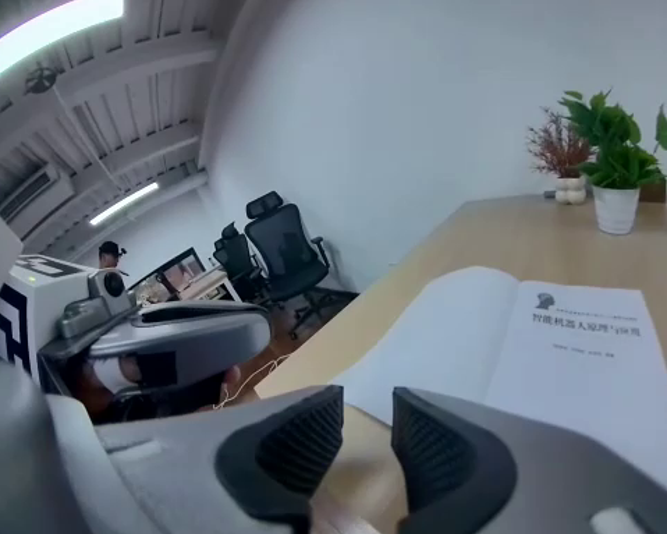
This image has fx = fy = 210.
Of the spot at pixel (334, 476) and the spot at pixel (418, 211), which one is farther from the camera? Answer: That's the spot at pixel (418, 211).
What is the distance between the camera and the spot at pixel (336, 209)? Answer: Roughly 1.55 metres.
The spot at pixel (220, 218): how much farther than the spot at pixel (279, 310)? Answer: By about 1.76 metres.
Depth comparison between the spot at pixel (234, 144) and the spot at pixel (398, 186): which is farther? Answer: The spot at pixel (234, 144) is farther.
Based on this photo, what's the distance between the spot at pixel (220, 218) and the spot at pixel (336, 209)? Answer: That's roughly 3.80 metres.
